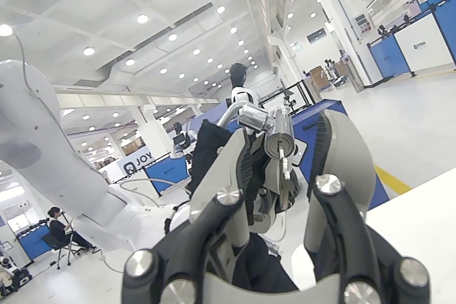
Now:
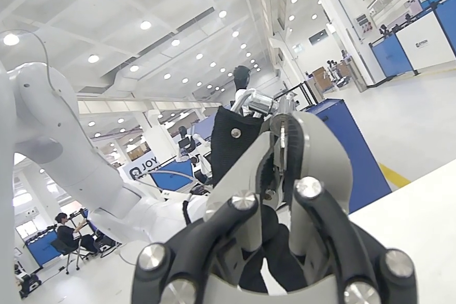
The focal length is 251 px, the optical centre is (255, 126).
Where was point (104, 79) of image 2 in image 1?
[99, 72]
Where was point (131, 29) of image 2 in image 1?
[128, 22]
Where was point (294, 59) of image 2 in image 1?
[292, 57]
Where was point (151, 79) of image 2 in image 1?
[147, 73]
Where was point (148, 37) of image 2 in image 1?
[145, 31]
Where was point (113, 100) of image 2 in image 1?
[108, 94]
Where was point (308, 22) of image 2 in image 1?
[307, 20]
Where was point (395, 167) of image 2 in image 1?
[391, 170]
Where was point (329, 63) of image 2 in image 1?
[326, 62]
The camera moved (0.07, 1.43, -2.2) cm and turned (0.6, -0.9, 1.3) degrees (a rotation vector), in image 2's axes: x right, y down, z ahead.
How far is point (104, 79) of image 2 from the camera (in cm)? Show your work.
Match in image 1: (99, 72)
Lens distortion: small
With the camera's turn undone = (99, 72) rotated by (-0.6, 0.9, -1.3) degrees = (104, 79)
Shift in x = 104 - 104 = 0 px, too small to triangulate
Depth by eye ≈ 569.5 cm
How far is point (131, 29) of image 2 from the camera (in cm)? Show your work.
Match in image 1: (128, 22)
Lens distortion: small
With the camera's turn undone = (128, 22) rotated by (-0.6, 0.9, -1.3) degrees = (131, 29)
Shift in x = 131 - 131 = 0 px, too small to triangulate
Depth by eye ≈ 474.0 cm
